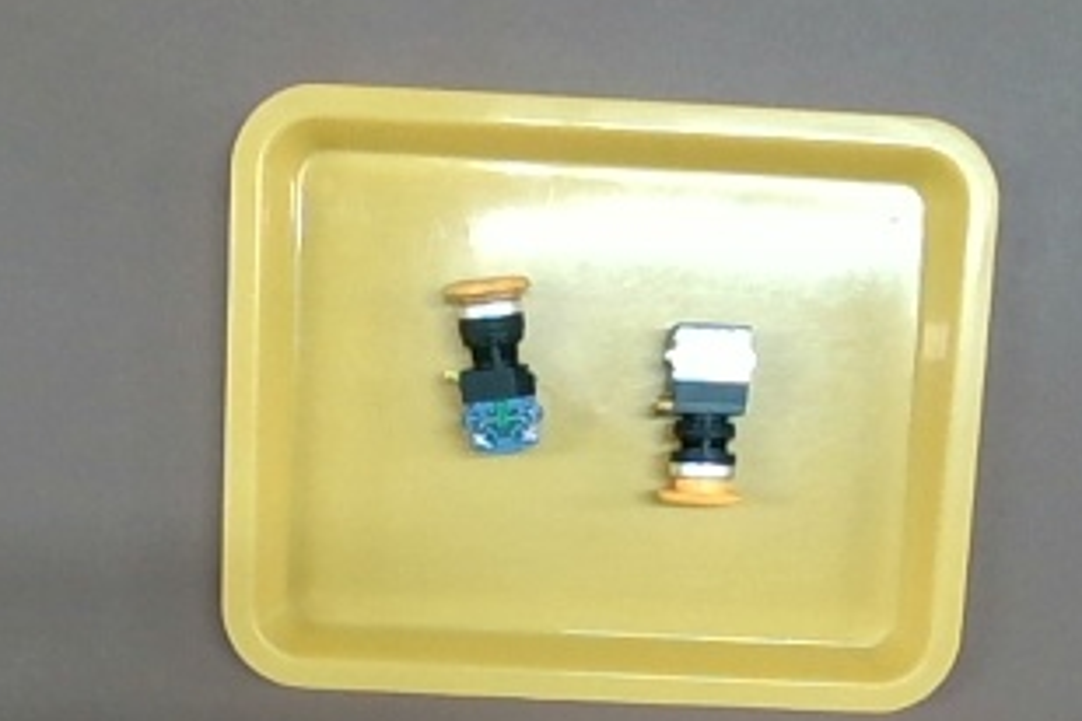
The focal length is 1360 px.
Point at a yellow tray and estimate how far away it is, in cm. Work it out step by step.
Location: (393, 561)
Opposite edges: (229, 382), (978, 418)
Span in the image = sqrt((978 - 229)^2 + (418 - 382)^2) = 750 px
Physical span ≈ 33.0 cm
Distance = focal length * physical span / span in the image = 1360 * 33.0 / 750 = 59.8 cm
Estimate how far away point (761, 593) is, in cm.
63.6
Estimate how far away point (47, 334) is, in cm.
61.8
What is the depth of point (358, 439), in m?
0.625
